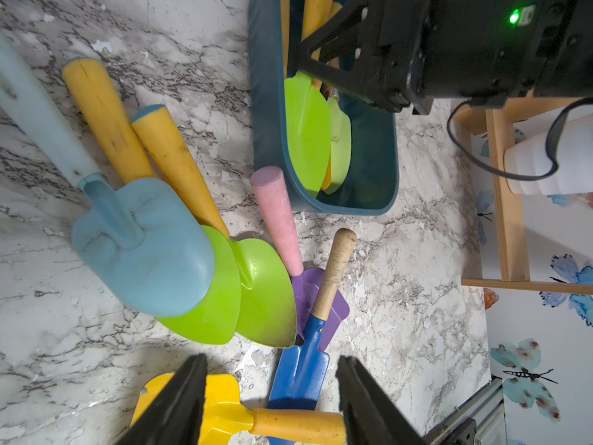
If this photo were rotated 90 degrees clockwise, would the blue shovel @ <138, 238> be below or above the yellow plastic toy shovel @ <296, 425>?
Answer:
above
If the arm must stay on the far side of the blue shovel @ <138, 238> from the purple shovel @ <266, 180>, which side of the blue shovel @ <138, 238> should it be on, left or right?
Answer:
left
